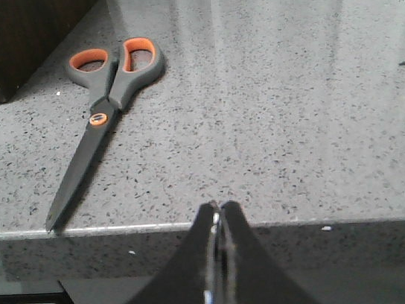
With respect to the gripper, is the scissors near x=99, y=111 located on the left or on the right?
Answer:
left
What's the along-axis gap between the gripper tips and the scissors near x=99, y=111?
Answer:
130 mm
